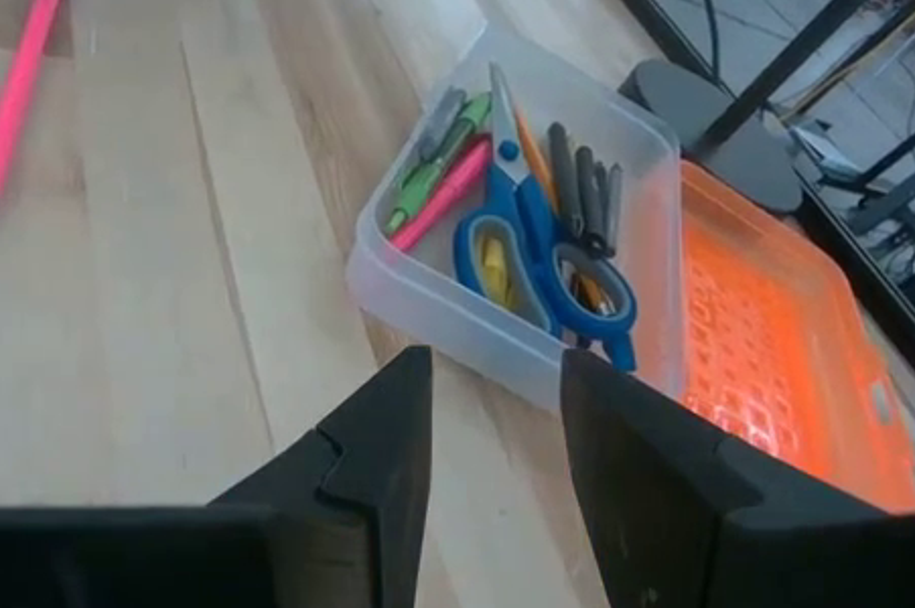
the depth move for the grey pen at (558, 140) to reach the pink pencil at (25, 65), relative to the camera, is closer
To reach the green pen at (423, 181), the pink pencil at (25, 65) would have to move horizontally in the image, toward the right.
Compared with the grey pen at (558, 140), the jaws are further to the left in the image.
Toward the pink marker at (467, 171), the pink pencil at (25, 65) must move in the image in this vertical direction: down.
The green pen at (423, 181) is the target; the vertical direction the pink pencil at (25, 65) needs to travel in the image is down.
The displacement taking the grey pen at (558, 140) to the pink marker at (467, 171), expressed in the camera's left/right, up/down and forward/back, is 52 mm left, 24 mm down and 57 mm back.
